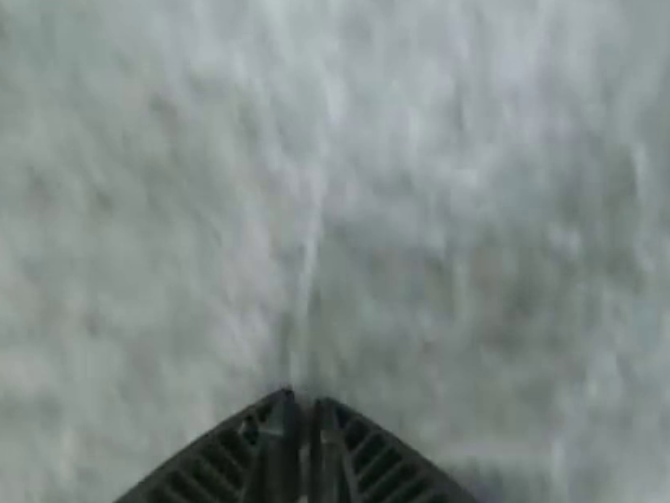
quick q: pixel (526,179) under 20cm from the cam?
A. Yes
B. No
A.
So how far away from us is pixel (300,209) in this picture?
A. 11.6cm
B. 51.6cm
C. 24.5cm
A.
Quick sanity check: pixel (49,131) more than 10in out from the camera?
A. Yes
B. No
B.
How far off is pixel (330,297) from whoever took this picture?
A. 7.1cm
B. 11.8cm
B.
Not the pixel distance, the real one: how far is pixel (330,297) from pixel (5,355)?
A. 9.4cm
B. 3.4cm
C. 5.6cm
C.
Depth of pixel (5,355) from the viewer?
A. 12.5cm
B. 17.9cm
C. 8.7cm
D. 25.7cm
A.
